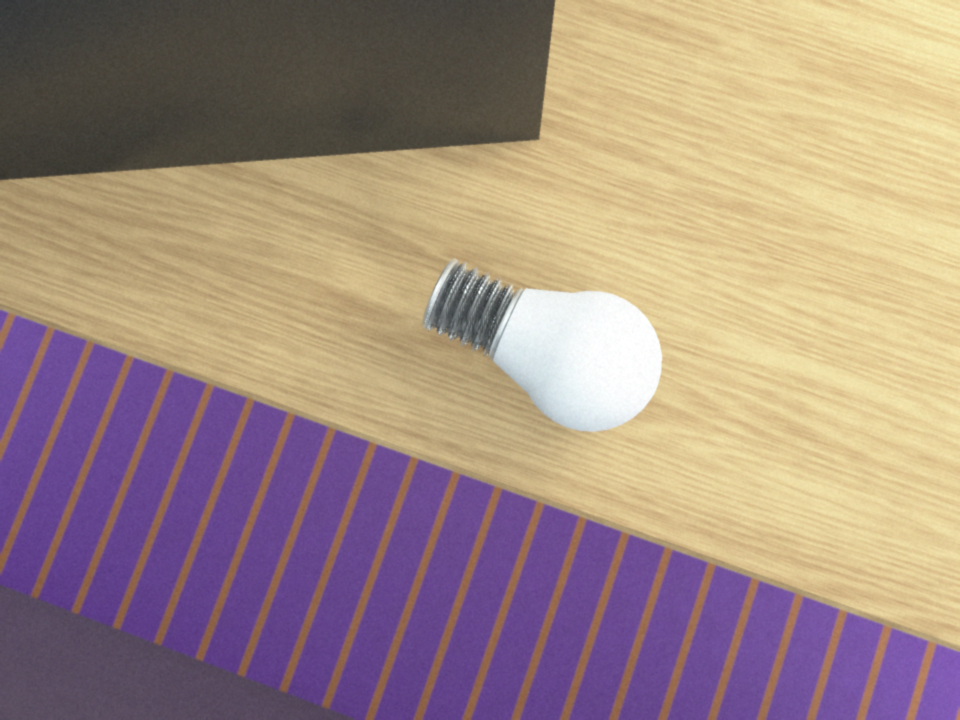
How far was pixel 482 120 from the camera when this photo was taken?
29.7 centimetres

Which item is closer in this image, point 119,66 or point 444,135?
point 119,66

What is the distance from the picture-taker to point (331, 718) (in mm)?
1047

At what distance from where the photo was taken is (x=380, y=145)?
31.4 cm

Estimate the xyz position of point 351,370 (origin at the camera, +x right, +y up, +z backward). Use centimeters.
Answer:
(-4.5, -0.4, -31.1)

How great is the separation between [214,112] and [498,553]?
0.883 metres

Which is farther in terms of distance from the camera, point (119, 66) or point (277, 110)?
point (277, 110)

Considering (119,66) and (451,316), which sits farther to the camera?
(451,316)

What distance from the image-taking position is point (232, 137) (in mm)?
297

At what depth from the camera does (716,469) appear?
0.996ft

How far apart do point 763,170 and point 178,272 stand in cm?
21.3

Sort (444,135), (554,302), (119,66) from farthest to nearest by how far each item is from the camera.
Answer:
(444,135), (554,302), (119,66)

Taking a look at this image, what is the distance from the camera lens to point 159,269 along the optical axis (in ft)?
1.039

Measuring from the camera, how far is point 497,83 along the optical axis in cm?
26.9

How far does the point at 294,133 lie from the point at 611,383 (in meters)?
0.136

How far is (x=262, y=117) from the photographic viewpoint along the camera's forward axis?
28.2cm

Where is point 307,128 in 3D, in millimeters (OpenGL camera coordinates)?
(-57, 77, -294)

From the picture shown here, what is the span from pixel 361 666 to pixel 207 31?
3.196 ft

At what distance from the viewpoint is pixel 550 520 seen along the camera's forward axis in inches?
43.19

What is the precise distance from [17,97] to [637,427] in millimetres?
219

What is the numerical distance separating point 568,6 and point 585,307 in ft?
0.413

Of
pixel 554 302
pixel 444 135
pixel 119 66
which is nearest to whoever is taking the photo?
pixel 119 66

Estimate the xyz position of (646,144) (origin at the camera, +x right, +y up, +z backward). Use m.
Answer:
(0.060, 0.078, -0.318)
